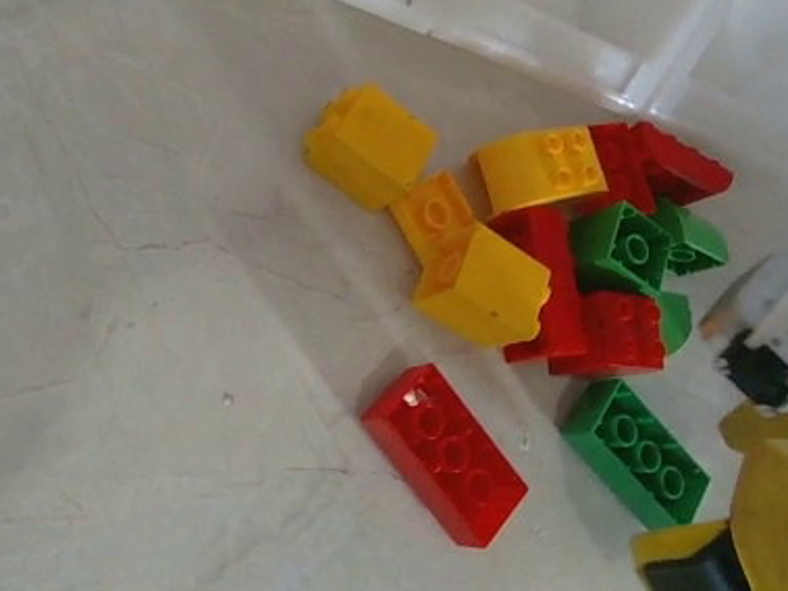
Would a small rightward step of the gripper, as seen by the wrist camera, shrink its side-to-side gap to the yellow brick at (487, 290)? yes
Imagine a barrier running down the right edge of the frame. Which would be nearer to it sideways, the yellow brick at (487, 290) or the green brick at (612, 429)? the green brick
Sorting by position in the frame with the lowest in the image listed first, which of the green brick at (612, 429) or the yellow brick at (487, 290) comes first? the green brick
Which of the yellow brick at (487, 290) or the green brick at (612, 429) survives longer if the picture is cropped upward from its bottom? the yellow brick
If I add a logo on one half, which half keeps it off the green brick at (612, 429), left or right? left
